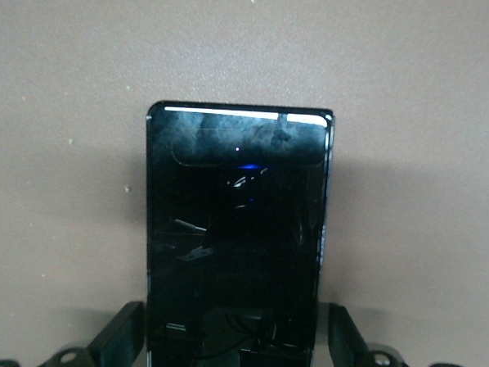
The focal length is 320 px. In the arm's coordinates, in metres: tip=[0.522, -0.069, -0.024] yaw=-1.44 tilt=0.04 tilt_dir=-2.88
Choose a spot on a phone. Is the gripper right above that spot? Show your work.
Phone: at (238, 172)
Spot straight below the gripper: (238, 313)
Error right in the image ≈ 0.003 m
Error up in the image ≈ 0.075 m
Image right, in the arm's axes = (cos(yaw), sin(yaw)) = (cos(-1.44), sin(-1.44)) = (0.130, -0.991)
Image up, in the arm's axes = (-sin(yaw), cos(yaw)) = (0.991, 0.130)
Move = error right × image right + error up × image up = 0.003 × (0.130, -0.991) + 0.075 × (0.991, 0.130) = (0.075, 0.007) m
New position = tip + move = (0.522, -0.069) + (0.075, 0.007) = (0.597, -0.062) m
Distance to move = √(0.075² + 0.007²) = 0.075 m
Lined up (within 0.02 m)? 0.075 ≥ 0.02, so no
